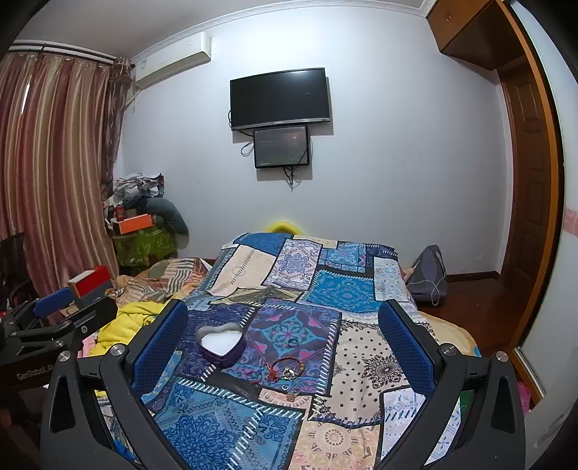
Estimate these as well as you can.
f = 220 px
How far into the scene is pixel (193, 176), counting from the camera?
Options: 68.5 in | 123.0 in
68.5 in
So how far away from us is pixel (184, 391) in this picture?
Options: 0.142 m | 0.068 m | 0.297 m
0.297 m
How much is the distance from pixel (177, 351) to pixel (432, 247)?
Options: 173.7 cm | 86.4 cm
173.7 cm
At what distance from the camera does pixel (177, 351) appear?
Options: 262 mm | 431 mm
431 mm
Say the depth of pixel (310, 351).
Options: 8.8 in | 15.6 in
15.6 in
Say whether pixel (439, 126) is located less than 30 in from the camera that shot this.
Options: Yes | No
No
